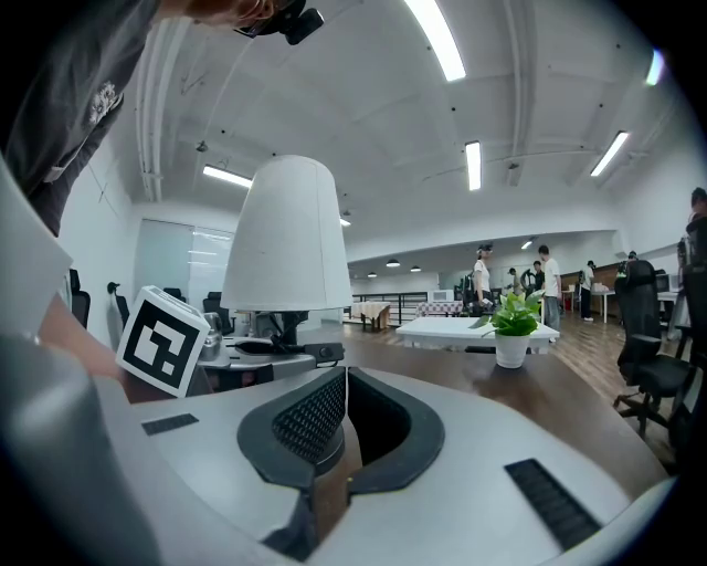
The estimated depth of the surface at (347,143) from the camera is 2.5 meters.
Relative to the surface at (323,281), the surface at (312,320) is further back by 4.5 meters.
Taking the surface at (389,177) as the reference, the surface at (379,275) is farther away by 2.7 meters.
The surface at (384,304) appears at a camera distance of 4.0 meters.
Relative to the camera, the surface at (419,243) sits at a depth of 4.3 meters.
